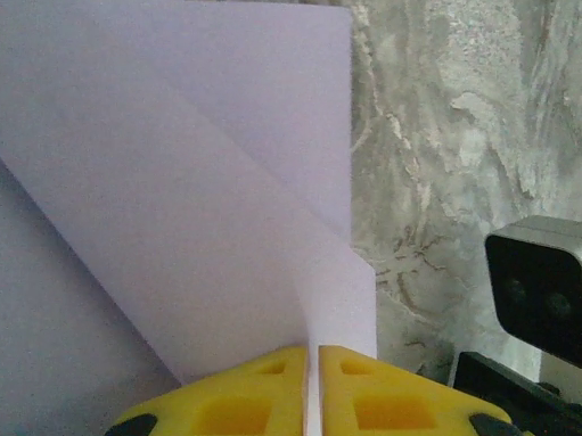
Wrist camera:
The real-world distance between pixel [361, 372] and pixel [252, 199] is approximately 4 centimetres.
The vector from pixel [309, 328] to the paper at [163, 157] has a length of 5 centimetres.
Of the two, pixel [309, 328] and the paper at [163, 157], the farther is pixel [309, 328].
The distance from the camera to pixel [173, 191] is 7 centimetres.
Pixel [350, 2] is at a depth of 10 centimetres.
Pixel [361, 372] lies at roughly 8 centimetres from the camera.
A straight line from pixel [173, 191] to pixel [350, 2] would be 7 centimetres long.
